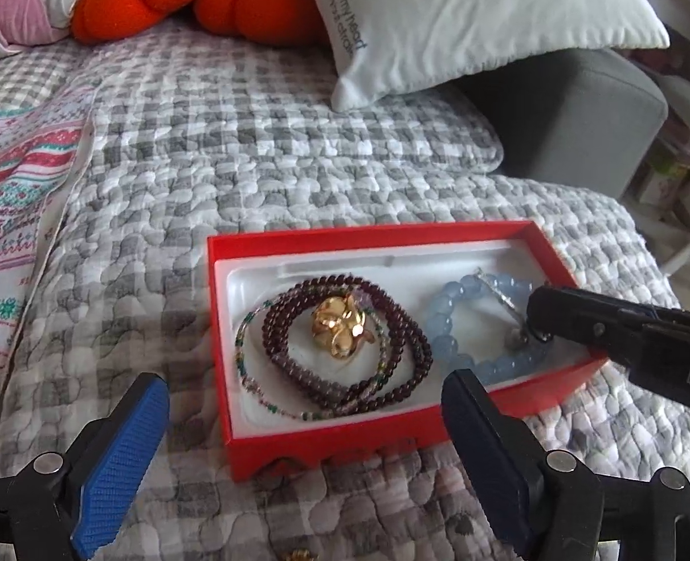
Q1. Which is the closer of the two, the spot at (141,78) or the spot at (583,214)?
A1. The spot at (583,214)

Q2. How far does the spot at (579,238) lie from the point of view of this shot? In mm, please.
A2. Approximately 328 mm

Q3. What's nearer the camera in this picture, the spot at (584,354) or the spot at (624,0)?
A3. The spot at (584,354)

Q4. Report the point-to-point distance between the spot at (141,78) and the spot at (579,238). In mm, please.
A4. Approximately 499 mm

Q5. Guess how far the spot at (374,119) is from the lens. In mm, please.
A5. Approximately 418 mm

